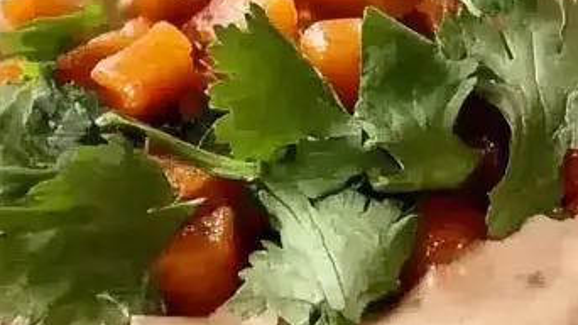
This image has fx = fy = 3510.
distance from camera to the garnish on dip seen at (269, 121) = 0.368 metres
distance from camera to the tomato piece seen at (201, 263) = 0.369 metres
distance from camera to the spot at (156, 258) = 0.366 metres
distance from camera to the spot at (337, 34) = 0.385 metres
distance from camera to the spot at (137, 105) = 0.383 metres
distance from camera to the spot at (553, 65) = 0.374 metres
